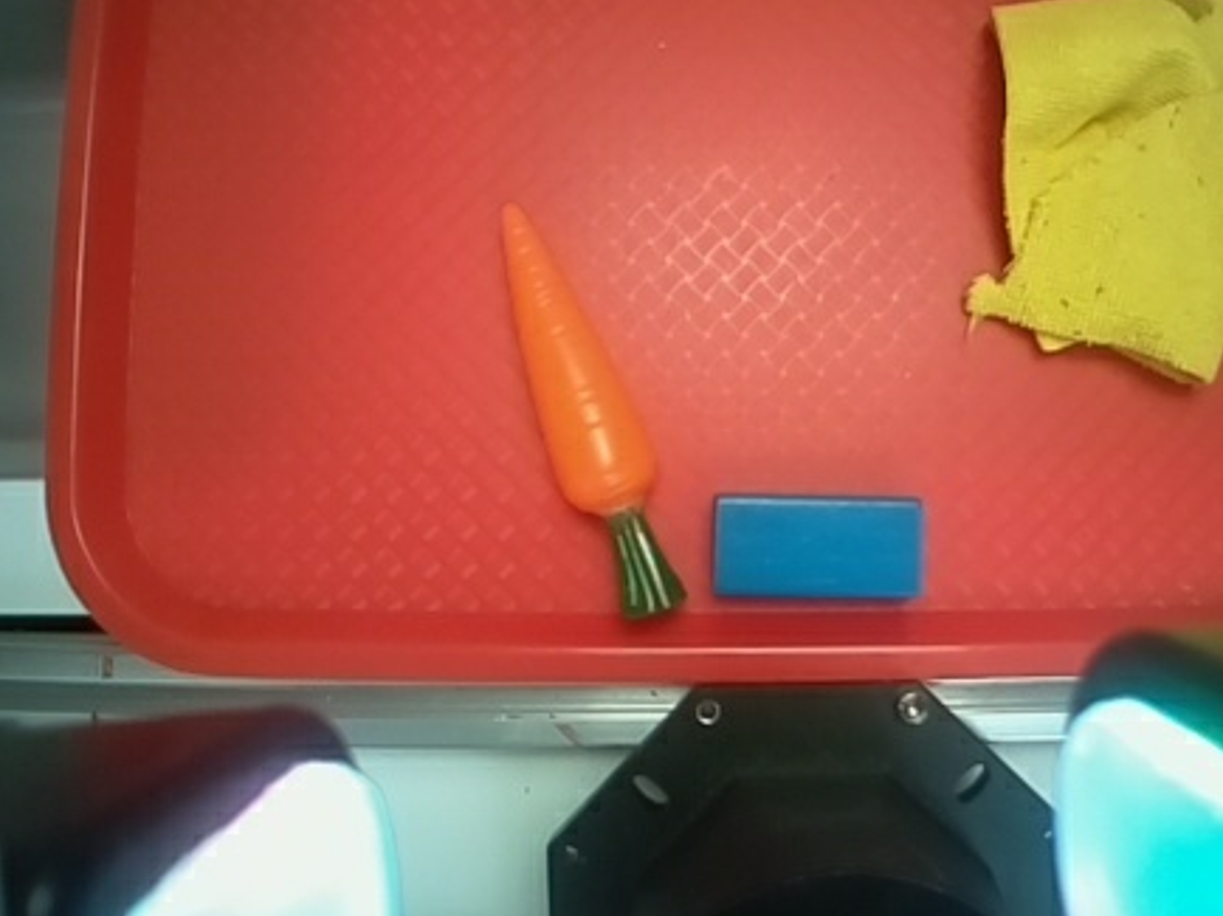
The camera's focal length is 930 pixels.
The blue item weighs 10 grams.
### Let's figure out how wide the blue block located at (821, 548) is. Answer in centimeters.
The blue block located at (821, 548): about 3.0 cm.

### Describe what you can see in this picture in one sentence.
A toy-like orange carrot with a green top, a blue rectangular block and a crumpled yellow cloth lie on a textured red tray, with parts of a gripper at the bottom of the view.

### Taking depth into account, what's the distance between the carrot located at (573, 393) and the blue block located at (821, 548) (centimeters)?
Just about 8.5 cm.

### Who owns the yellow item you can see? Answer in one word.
Unknown

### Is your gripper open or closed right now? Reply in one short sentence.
My gripper is open.

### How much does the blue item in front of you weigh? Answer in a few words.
10 grams

